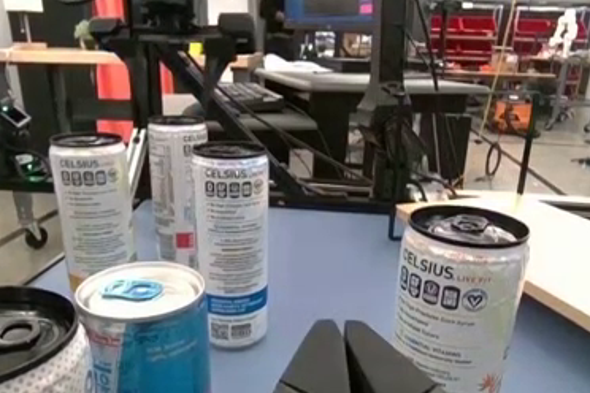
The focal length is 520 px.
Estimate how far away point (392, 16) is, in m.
0.662
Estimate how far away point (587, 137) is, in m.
4.645
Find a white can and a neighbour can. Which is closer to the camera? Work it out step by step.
White can: at (230, 164), depth: about 35.8 cm
Neighbour can: at (141, 306), depth: about 20.0 cm
Compare the depths: 20.0 < 35.8
Closer to the camera: neighbour can
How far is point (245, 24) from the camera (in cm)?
58.1
